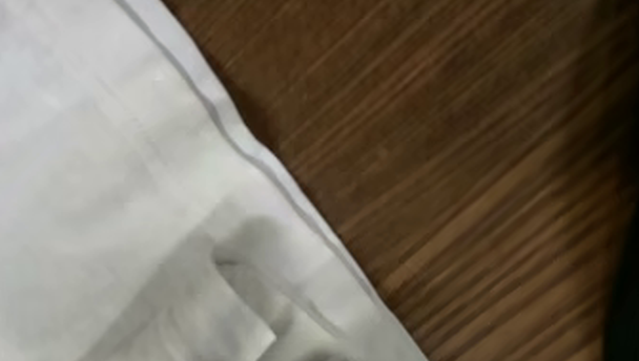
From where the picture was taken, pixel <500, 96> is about 6.4 in away.
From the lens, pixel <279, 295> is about 7.0 in away.
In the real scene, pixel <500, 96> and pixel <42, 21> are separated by 5.0 in, point to point.
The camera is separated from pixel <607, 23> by 6.2 in.
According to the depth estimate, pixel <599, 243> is 6.5 in from the camera.
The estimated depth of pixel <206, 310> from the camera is 7.2 in.
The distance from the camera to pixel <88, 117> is 7.0 in.
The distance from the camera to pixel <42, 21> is 6.9 in.
